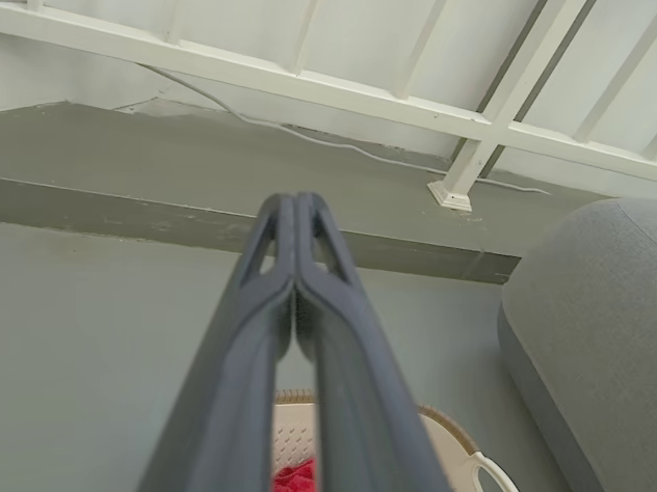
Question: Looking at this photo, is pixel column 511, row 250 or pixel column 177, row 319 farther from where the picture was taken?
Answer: pixel column 511, row 250

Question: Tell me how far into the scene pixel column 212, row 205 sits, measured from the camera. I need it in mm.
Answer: 719

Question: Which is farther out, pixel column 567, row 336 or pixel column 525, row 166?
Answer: pixel column 525, row 166

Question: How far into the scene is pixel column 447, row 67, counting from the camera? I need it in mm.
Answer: 1060

